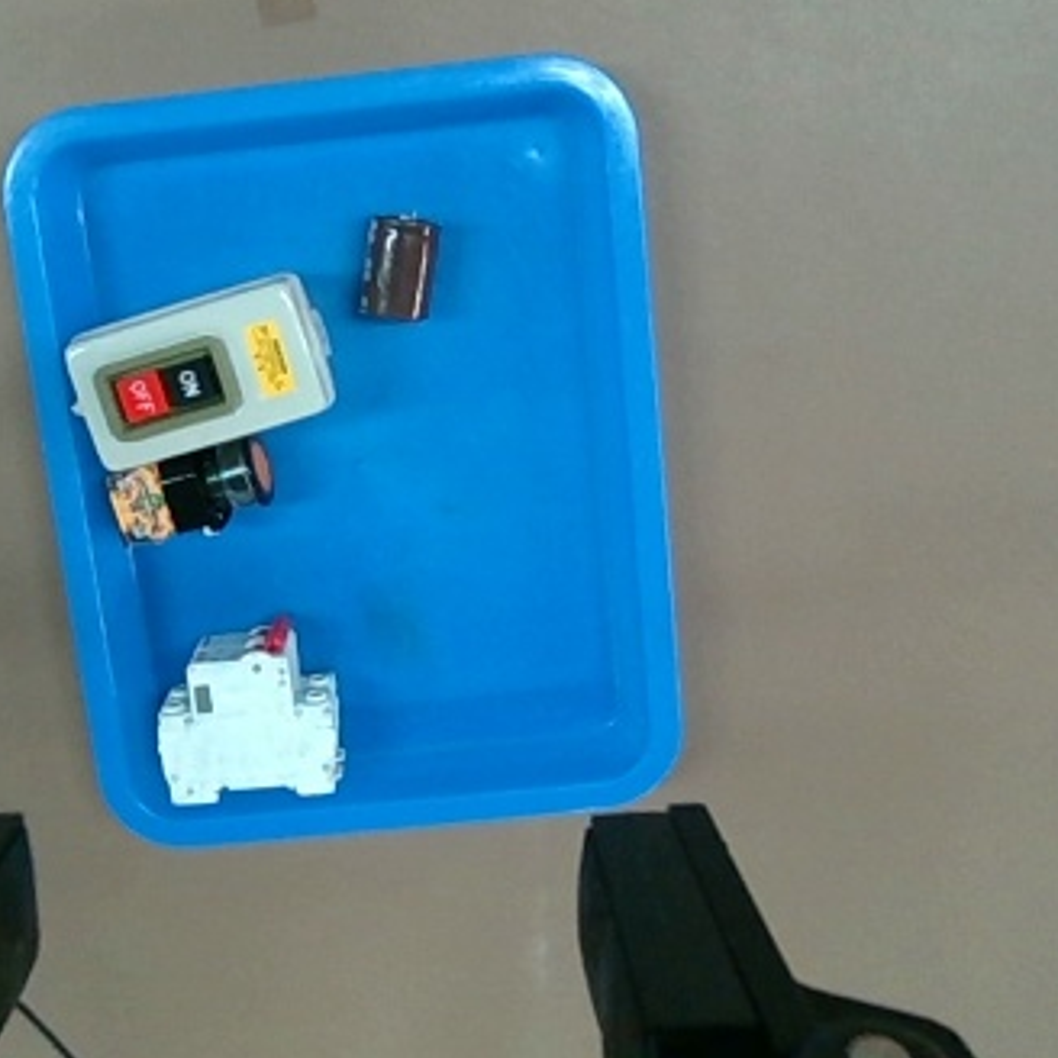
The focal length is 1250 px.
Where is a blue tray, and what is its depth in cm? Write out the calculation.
Pixel: (459, 543)
Edges: (311, 83), (390, 827)
Span in the image = √((390 − 311)² + (827 − 83)²) = 748 px
Physical span ≈ 32.9 cm
Depth = focal length × physical span / span in the image = 1250 × 32.9 / 748 = 55.0 cm
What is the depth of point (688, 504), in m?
0.568
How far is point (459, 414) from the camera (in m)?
0.562
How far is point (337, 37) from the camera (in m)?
0.532
